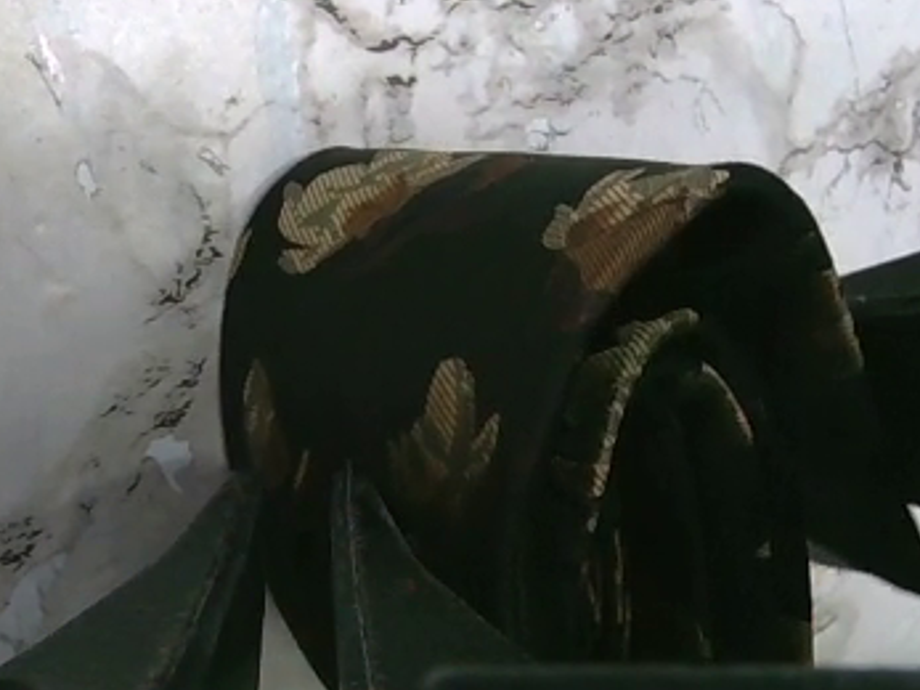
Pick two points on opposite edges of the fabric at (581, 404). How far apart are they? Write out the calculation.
Physical span ≈ 9.6 cm
Endpoints: (223, 421), (864, 392)
Span in the image = √((864 − 223)² + (421 − 392)²) = 642 px
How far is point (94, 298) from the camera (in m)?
0.151
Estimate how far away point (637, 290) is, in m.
0.135
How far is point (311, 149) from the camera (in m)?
0.174
